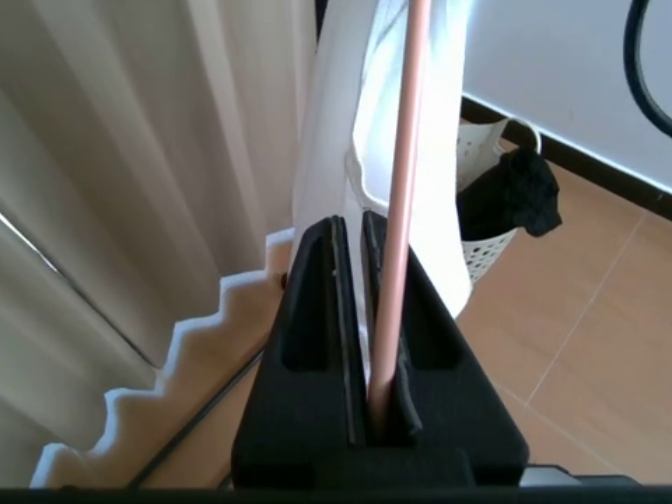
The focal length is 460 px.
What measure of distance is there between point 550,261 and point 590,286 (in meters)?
0.124

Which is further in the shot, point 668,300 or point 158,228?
point 668,300

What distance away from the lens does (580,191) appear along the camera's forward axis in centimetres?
153.1

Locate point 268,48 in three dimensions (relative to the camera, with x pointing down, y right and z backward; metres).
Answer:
(-0.387, -0.129, -0.855)

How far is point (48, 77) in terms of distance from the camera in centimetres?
60.2

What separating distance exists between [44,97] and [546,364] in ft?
4.017

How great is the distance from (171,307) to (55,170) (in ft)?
1.736

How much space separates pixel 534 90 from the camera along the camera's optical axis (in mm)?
1488

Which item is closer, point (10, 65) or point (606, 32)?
point (10, 65)

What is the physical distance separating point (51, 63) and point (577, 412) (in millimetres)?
1280

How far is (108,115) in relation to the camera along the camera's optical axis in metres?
0.701

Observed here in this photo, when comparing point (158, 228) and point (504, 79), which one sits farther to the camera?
point (504, 79)

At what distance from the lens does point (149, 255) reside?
961 mm

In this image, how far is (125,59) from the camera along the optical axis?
0.666 metres

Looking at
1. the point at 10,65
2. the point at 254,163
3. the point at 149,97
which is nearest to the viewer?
the point at 10,65

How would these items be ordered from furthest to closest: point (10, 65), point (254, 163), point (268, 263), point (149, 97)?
point (268, 263) > point (254, 163) > point (149, 97) > point (10, 65)

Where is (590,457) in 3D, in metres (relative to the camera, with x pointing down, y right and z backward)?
(0.473, 0.585, -1.066)

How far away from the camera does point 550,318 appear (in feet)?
4.170

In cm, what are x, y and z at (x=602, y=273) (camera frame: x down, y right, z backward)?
(6.2, 77.1, -134.5)

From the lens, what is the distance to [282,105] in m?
0.985

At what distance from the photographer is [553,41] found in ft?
4.403

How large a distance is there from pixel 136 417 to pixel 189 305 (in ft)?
1.031

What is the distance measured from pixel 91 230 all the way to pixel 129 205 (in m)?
0.081
